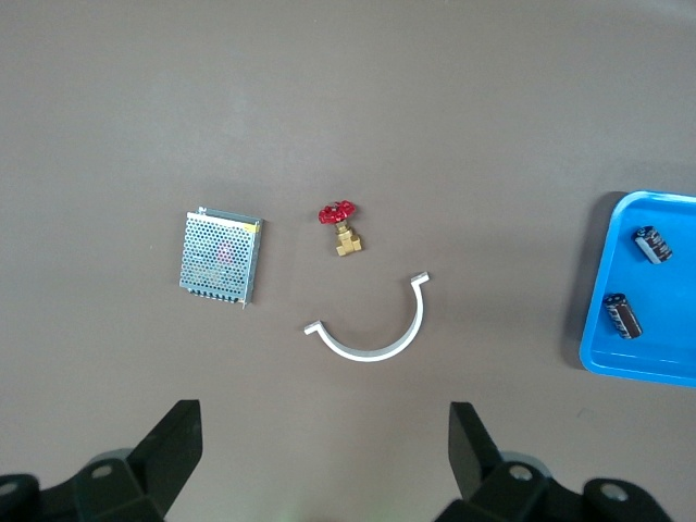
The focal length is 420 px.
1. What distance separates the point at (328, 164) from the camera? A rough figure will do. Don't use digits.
twenty-four inches
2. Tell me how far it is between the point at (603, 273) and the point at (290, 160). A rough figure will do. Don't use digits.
eighteen inches
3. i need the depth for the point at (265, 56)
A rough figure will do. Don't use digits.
twenty-three inches
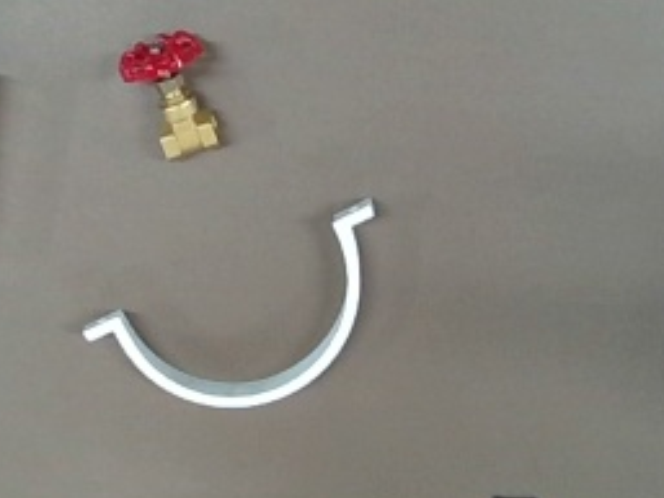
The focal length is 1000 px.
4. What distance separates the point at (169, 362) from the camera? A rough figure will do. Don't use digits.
twenty-six inches
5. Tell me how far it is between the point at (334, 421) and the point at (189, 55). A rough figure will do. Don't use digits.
ten inches
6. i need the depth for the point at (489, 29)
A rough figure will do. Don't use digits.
twenty-four inches
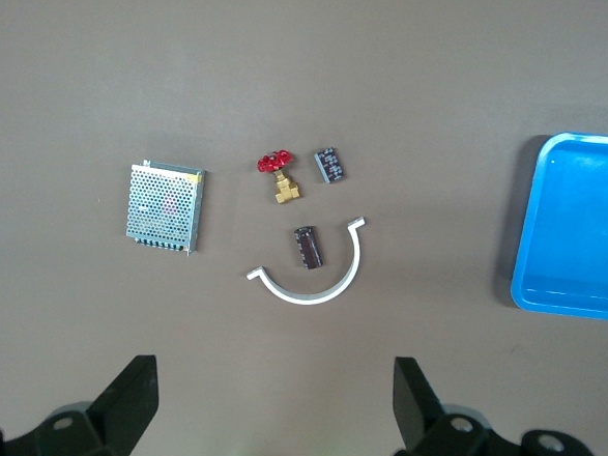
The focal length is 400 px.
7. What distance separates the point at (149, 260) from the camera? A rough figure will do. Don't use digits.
twenty-six inches
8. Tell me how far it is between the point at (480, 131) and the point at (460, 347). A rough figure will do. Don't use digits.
thirteen inches
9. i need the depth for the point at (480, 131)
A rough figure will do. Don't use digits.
twenty-three inches
